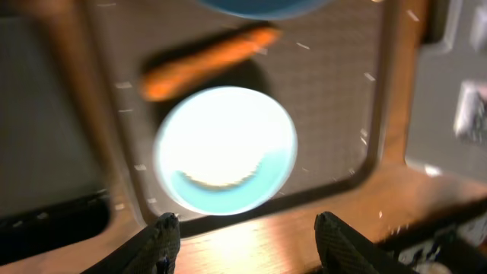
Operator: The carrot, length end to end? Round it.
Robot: Approximately 13 cm.
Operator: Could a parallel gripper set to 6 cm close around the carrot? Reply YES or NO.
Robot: YES.
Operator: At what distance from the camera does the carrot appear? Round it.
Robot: Approximately 20 cm.
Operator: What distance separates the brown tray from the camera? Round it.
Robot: Approximately 26 cm.
